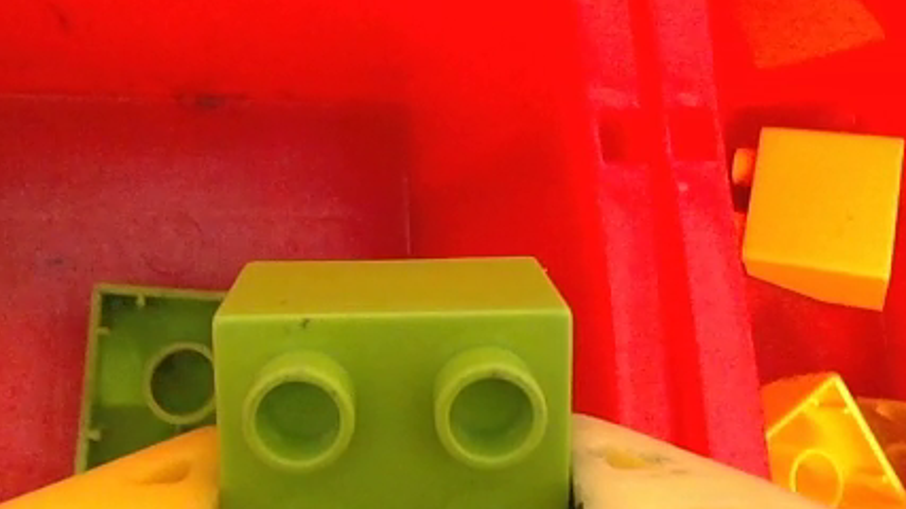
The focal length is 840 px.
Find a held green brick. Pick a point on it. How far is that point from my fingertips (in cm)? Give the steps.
Where the fingertips would meet: at (407, 463), depth ≈ 9.4 cm
Held green brick: at (391, 461), depth ≈ 7.5 cm
Forward = object depth - fingertip depth = 7.5 - 9.4 = -1.9 cm
Right of the fingertips ≈ -0.2 cm
Down from the fingertips ≈ -0.7 cm
Total distance = sqrt(forward^2 + right^2 + down^2) = sqrt((-1.9)^2 + (-0.2)^2 + (-0.7)^2) = 2.0 cm
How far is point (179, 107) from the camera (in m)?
0.17
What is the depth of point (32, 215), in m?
0.16
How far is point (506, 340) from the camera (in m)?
0.07
